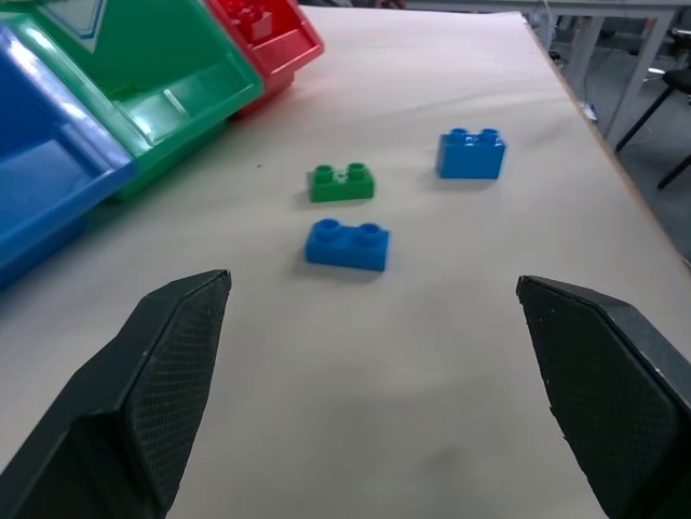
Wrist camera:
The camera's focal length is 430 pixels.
In this picture, the carried blue block located at (63, 162) is positioned, with respect to the green block located at (332, 184), to the left.
To get to the spot where the red block located at (272, 31) is, the green block located at (332, 184) should go, by the camera's axes, 5 centimeters to the left, 14 centimeters up and 11 centimeters forward.
toward the red block located at (272, 31), the camera-relative depth direction for the carried blue block located at (63, 162): farther
